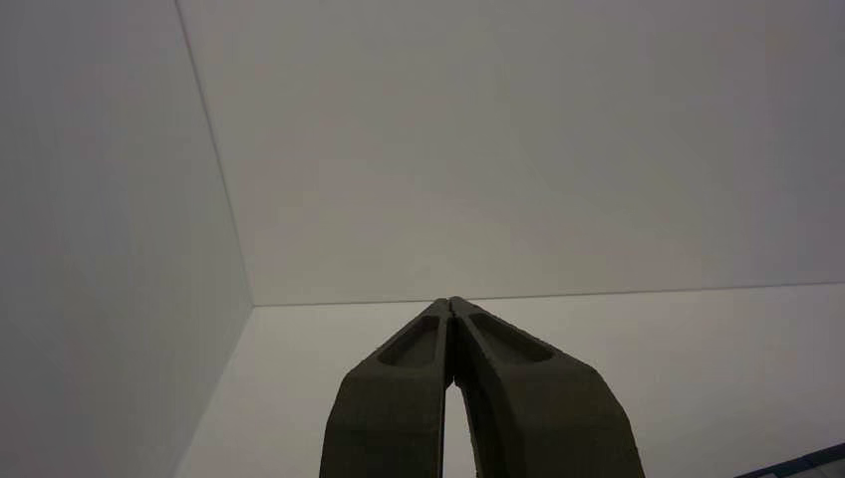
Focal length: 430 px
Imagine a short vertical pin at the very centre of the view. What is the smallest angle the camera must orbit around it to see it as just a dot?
58 deg
